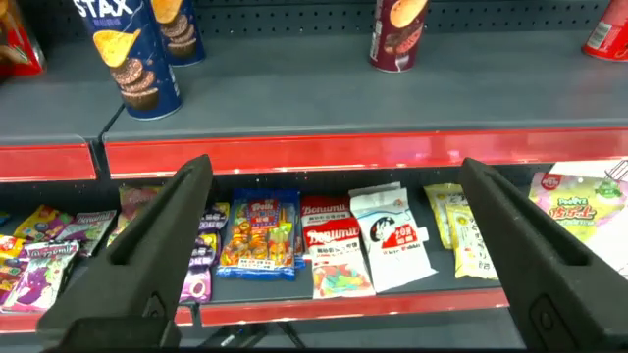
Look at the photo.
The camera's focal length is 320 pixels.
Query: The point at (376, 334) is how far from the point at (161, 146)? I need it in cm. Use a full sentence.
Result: The distance of the point at (161, 146) from the point at (376, 334) is about 89.7 cm.
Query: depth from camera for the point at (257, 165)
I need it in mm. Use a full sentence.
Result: In this image, the depth of the point at (257, 165) is roughly 366 mm.
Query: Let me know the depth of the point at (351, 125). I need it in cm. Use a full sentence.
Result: The estimated depth of the point at (351, 125) from the camera is 36.5 cm.
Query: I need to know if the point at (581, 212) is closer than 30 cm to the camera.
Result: no
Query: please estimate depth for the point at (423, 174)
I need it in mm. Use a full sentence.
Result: The depth of the point at (423, 174) is 847 mm.
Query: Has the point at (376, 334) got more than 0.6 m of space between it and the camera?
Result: yes
